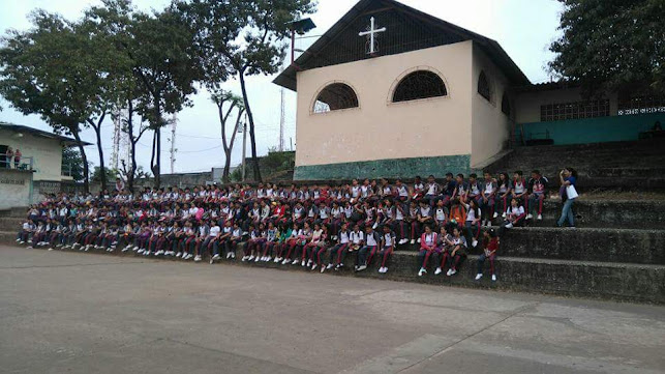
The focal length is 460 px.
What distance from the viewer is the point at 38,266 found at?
11.1 metres

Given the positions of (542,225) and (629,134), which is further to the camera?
(629,134)

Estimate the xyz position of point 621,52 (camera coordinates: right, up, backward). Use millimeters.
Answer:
(8054, 3753, -12953)

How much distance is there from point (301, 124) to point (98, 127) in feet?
35.9

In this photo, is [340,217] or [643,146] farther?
[643,146]

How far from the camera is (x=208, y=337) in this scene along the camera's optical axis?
4922 millimetres

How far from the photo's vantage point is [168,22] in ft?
63.4

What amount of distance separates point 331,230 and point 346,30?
9044 millimetres

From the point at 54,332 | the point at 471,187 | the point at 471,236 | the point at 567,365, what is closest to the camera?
the point at 567,365

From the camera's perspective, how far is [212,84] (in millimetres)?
22266

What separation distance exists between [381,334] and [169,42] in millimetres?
17709

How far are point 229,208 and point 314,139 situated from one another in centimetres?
503

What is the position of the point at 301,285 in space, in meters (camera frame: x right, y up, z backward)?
(-0.59, -1.86, -8.77)

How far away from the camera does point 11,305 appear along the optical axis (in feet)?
20.8

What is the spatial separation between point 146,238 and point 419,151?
9256mm

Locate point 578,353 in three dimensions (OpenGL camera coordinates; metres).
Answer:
(2.36, -1.59, -4.44)

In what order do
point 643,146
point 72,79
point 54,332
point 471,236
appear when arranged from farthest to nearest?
point 72,79
point 643,146
point 471,236
point 54,332

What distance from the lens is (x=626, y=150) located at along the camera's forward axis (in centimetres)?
1536

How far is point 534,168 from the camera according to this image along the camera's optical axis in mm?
15828

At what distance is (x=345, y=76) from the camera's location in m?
17.2

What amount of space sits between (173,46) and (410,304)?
16.1m

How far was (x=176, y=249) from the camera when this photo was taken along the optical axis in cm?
1377
